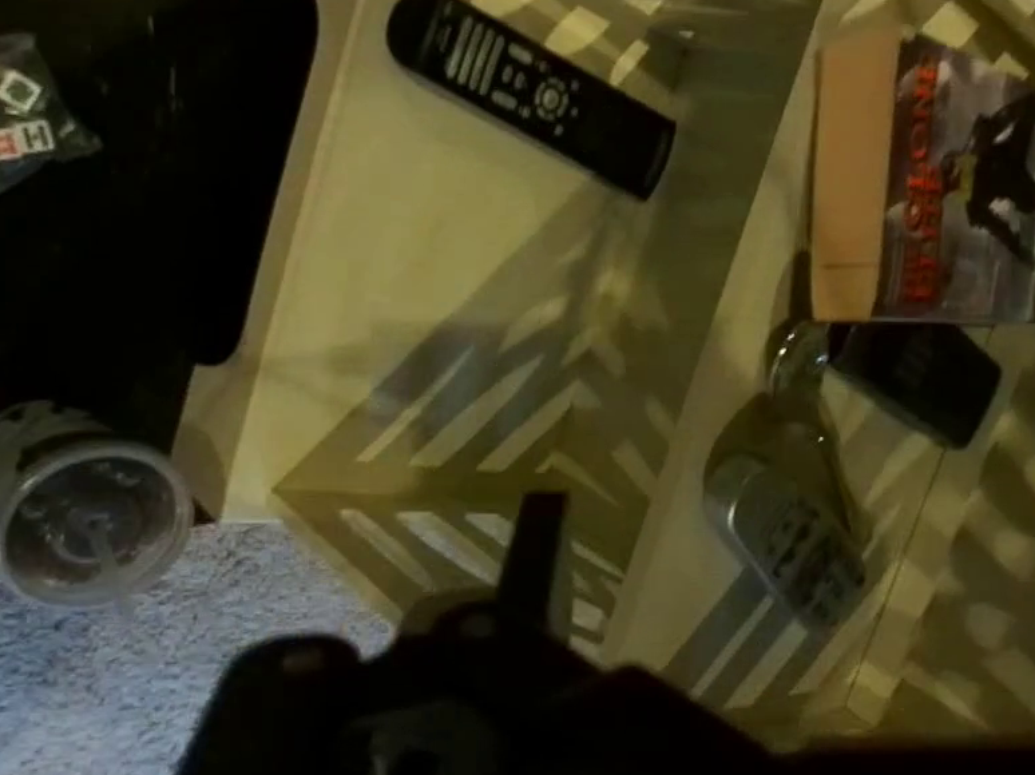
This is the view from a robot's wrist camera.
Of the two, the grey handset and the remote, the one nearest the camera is the grey handset.
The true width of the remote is 5 centimeters.
